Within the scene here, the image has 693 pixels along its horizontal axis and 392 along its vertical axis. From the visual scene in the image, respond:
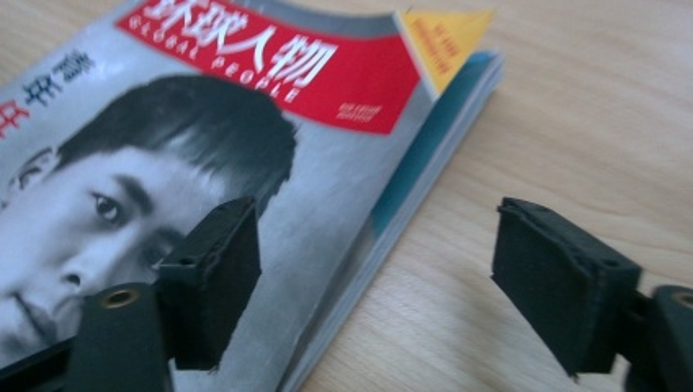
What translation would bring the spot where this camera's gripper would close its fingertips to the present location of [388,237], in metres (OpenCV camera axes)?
(0.006, 0.008, 0.014)

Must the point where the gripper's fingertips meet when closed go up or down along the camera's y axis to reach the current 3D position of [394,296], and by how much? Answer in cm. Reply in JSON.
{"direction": "down", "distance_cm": 2.8}

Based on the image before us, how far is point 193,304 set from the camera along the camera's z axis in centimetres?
6.3

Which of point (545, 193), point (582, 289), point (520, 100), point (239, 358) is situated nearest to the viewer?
point (582, 289)

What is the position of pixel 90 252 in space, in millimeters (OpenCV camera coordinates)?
(-94, 21, 130)

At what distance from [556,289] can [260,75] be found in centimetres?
14.9

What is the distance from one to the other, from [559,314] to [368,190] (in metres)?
0.071

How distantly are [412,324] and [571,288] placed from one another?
0.195ft

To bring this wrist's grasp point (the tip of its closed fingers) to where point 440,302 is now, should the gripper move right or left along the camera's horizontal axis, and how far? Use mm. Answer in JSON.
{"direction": "right", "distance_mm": 23}

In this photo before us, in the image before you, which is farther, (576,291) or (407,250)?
(407,250)

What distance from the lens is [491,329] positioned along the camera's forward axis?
11.3 centimetres

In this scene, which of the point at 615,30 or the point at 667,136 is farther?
the point at 615,30

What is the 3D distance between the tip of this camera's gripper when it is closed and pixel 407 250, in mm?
25

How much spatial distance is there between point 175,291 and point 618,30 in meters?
0.219

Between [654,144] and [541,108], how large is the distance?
0.043 meters

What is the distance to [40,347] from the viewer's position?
0.375 ft

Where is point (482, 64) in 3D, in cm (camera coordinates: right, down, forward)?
(5.8, -5.5, 14.9)

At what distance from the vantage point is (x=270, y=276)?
11.7 cm

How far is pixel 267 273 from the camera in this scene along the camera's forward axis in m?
0.118

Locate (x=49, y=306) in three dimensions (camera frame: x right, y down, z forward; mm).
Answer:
(-102, 38, 121)

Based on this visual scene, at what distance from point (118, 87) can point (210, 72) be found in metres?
0.046

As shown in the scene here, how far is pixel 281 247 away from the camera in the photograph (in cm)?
12.3

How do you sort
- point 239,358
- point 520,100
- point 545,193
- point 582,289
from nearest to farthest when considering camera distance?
point 582,289
point 239,358
point 545,193
point 520,100

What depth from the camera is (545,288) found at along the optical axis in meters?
0.074

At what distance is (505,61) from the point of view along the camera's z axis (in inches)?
6.60

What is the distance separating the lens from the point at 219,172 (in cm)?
14.2

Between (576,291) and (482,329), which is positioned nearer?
(576,291)
